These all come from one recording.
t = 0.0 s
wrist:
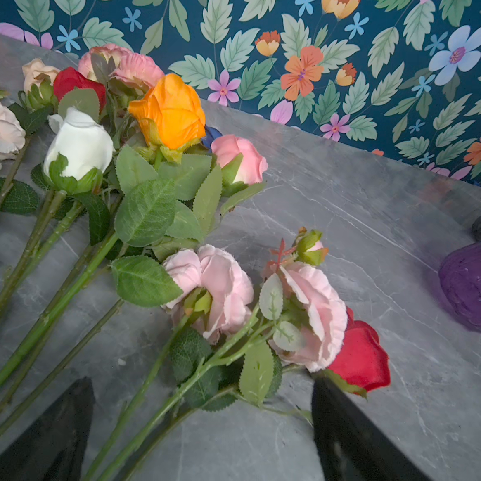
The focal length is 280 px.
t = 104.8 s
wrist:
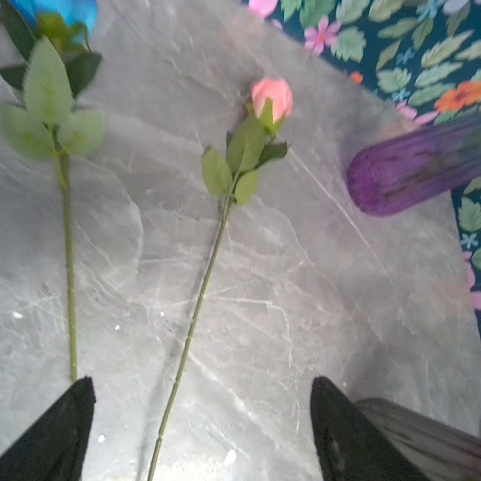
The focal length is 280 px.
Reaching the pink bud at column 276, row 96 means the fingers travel 3 inches to the right, 3 inches up and 11 inches forward.
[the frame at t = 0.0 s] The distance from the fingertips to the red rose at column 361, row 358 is 7 inches.
